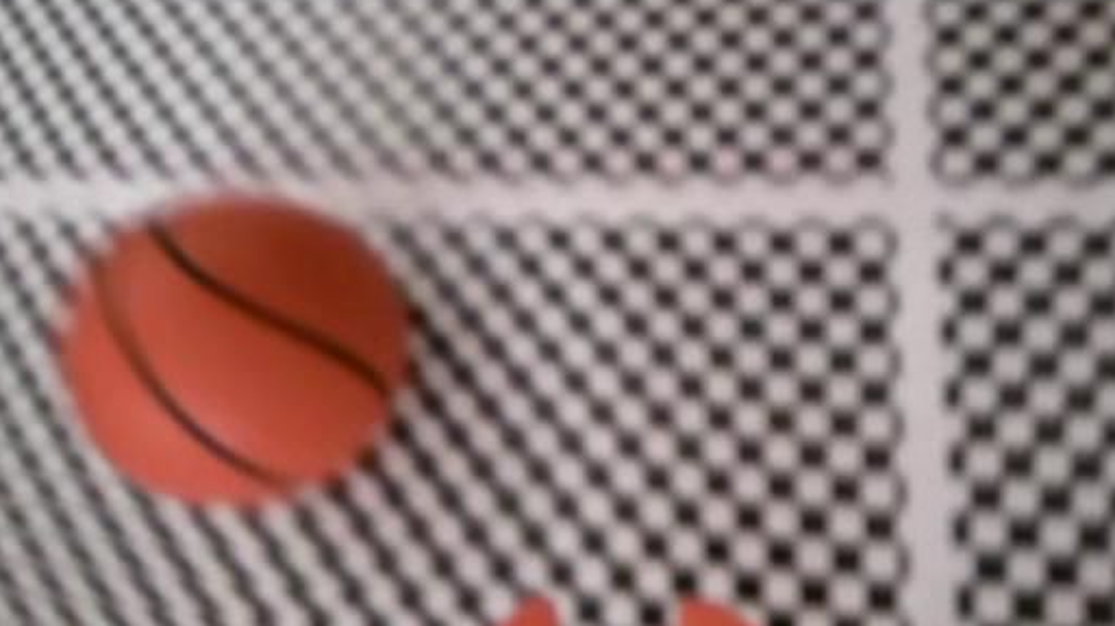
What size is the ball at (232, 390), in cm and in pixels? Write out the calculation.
Physical size ≈ 5.4 cm
Edges: (232, 198), (232, 501)
Size in the image = 501 − 198 = 303 px
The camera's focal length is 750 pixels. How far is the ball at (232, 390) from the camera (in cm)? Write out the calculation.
Distance = focal length × physical size ÷ size in the image = 750 × 5.4 ÷ 303 = 13.4 cm
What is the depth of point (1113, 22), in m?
0.181
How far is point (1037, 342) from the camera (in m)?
0.166
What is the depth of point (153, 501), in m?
0.179
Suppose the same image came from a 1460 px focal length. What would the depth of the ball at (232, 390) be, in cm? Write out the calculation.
Distance = focal length × physical size ÷ size in the image = 1460 × 5.4 ÷ 303 = 26.0 cm
